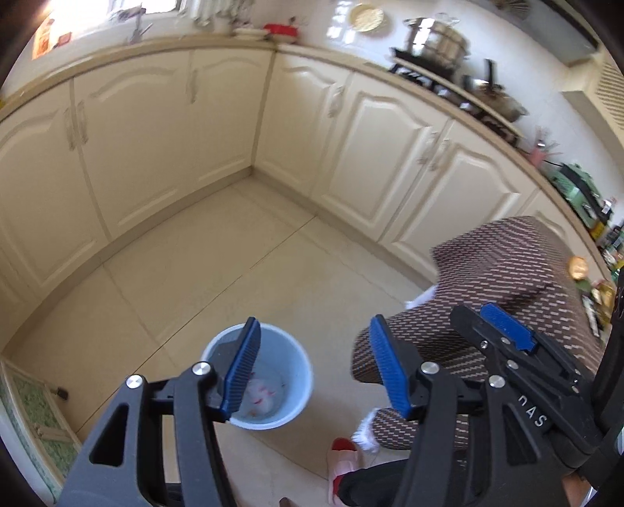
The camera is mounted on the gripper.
I want the one farther from the camera, the point at column 169, row 102 or the point at column 495, row 334.
point at column 169, row 102
I want the one farther from the camera, the point at column 240, row 433 or the point at column 339, row 336.
point at column 339, row 336
I want the one farther from the camera, the point at column 467, row 302 or the point at column 357, row 101.
point at column 357, row 101
Give me the direct distance from the point at column 357, row 101 to the point at column 467, row 302. I need it in centimetres. Digits only.
82.1
Camera-to-point at column 148, row 272 range in centimetres? Digits only.
77.4
Let me check the distance from the point at column 148, row 272 to the point at column 240, row 433. I need it in centimetres. Digits only.
67.3
